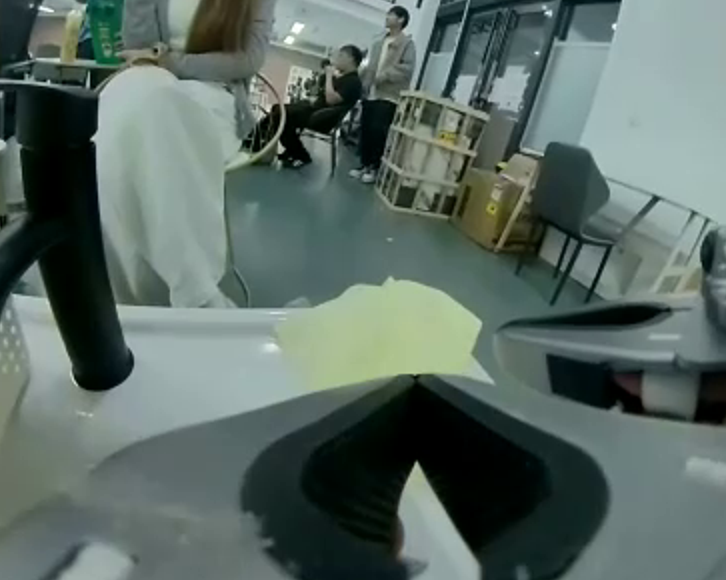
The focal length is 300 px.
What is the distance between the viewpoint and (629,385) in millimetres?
88

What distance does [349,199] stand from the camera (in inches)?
85.57

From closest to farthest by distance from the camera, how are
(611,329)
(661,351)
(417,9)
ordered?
(661,351)
(611,329)
(417,9)

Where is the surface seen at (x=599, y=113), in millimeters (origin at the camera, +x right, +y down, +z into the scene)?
(1727, -1244, 1551)

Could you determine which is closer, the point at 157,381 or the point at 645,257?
the point at 157,381

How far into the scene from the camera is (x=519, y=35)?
7.645 ft

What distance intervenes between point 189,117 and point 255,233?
106.6 cm

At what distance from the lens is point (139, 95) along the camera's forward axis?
0.336 m

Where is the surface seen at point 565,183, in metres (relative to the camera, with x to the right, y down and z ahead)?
(0.950, -0.477, 1.165)

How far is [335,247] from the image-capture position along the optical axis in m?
1.502

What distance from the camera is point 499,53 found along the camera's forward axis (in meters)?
2.589

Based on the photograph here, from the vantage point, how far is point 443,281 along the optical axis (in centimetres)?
145.3

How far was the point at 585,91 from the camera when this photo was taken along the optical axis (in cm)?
184.6

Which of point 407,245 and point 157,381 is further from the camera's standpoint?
point 407,245

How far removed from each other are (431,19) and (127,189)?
5248 millimetres

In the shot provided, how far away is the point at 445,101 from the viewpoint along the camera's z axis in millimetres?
1746

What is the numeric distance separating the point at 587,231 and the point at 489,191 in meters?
0.780

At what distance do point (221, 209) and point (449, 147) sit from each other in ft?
6.148

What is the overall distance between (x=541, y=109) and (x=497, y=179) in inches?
56.71

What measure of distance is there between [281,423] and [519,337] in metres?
0.116

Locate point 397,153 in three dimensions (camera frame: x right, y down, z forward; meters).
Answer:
(0.243, -1.030, 2.109)

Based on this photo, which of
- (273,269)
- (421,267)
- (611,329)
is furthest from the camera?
(421,267)

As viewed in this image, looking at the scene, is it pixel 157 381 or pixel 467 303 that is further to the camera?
pixel 467 303
